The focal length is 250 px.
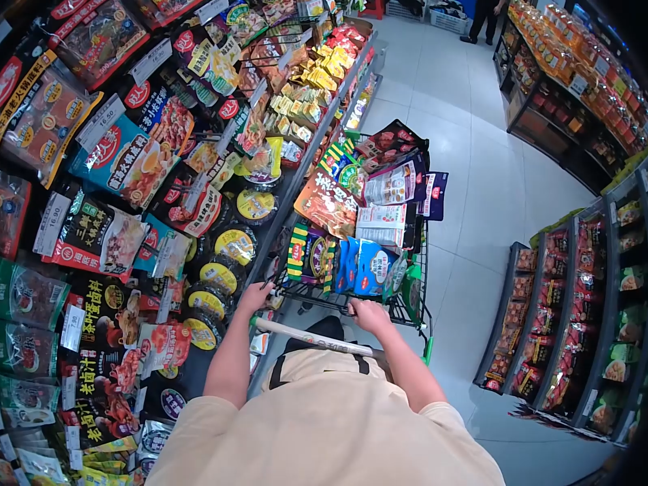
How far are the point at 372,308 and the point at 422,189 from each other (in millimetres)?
447

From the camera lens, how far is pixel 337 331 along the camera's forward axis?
92.4 cm

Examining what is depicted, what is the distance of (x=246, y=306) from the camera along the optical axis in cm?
61.3

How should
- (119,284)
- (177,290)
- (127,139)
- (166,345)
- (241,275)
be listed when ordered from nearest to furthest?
(127,139), (119,284), (166,345), (177,290), (241,275)

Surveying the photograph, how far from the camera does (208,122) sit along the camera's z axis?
738 millimetres

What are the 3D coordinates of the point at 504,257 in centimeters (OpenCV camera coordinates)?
(147.5, 10.6, 163.4)

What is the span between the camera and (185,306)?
2.874ft

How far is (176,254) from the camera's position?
74.1 centimetres

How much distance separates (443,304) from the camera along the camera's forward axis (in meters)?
1.496

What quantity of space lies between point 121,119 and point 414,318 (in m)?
0.896

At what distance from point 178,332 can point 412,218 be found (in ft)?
2.946

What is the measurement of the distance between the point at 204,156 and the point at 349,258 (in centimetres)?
61.0

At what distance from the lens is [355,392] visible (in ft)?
1.216

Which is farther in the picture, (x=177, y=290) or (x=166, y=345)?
(x=177, y=290)

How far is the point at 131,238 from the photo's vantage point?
1.337 ft

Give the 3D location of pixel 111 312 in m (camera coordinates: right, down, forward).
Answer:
(-0.508, 0.166, 0.418)

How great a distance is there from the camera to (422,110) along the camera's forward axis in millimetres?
2018

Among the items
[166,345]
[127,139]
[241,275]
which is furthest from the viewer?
[241,275]

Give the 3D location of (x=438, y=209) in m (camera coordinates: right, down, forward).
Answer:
(0.380, -0.112, 0.757)

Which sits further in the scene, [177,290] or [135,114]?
[177,290]

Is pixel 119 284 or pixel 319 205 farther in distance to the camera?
pixel 319 205

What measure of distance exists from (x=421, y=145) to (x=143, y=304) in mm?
1152

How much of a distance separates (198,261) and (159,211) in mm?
351
